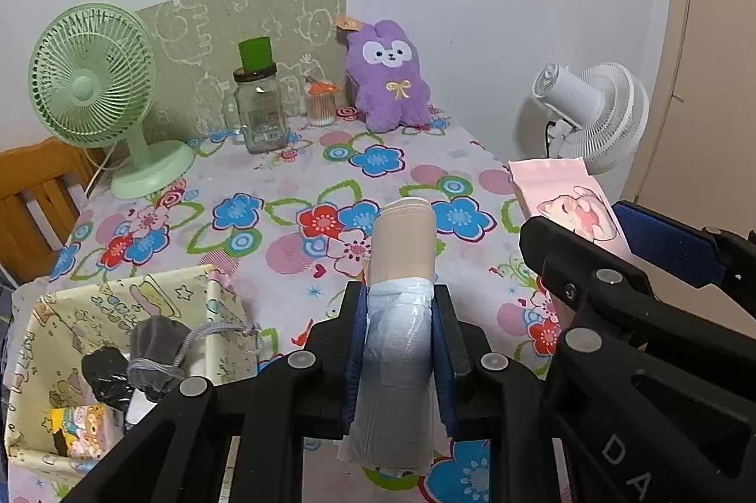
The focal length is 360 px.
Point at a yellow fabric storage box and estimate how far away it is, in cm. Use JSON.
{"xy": [181, 293], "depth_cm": 23.1}
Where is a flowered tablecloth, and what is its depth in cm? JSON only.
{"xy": [273, 214], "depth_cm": 43.7}
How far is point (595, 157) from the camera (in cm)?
69.1
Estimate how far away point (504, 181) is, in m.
0.488
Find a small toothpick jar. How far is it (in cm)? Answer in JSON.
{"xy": [320, 103], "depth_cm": 61.6}
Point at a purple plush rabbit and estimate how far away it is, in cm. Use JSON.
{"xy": [389, 75], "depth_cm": 58.8}
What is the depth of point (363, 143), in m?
0.582
